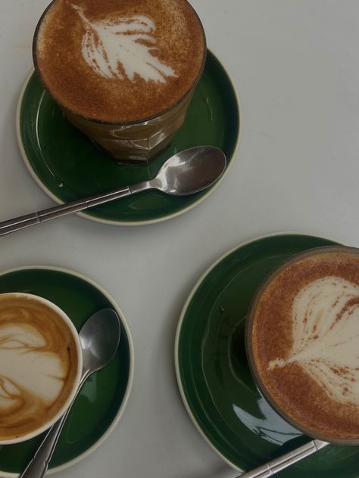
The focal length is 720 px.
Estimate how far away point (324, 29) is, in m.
0.489
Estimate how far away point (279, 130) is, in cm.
46.8
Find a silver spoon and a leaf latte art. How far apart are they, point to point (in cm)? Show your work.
Silver spoon: at (93, 361), depth ≈ 41.1 cm
Leaf latte art: at (123, 48), depth ≈ 40.4 cm
Gap across the image ≈ 17.9 cm
Depth gap = 41.1 - 40.4 = 0.7 cm
Total distance = √(gap across the image² + depth gap²) = √(17.9² + 0.7²) = 17.9 cm
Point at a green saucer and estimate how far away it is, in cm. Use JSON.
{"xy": [101, 174], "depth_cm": 44.3}
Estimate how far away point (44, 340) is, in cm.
39.6
